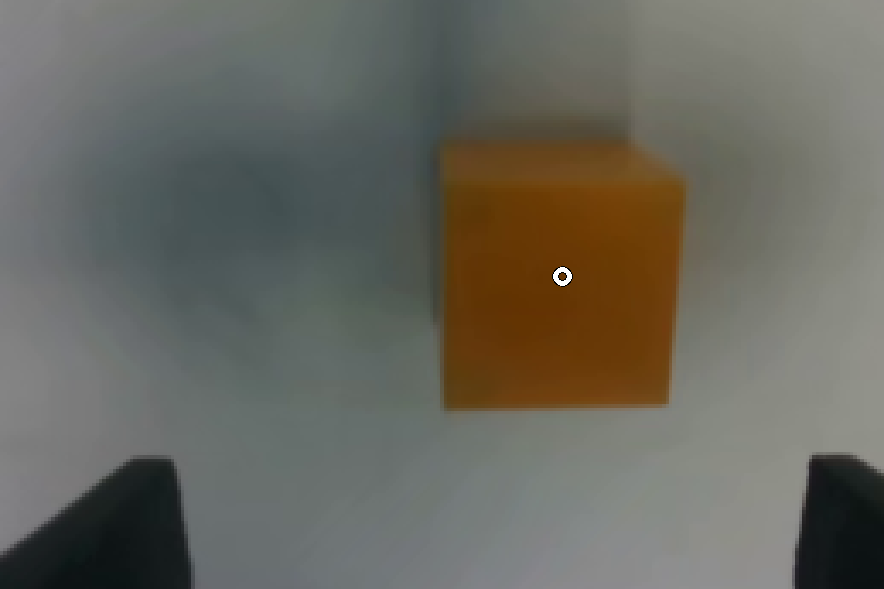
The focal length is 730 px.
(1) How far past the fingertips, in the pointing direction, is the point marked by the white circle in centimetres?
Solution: 5.1
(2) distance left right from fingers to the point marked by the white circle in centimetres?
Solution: right 1.3
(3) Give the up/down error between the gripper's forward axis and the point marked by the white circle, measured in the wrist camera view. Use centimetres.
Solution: up 0.9
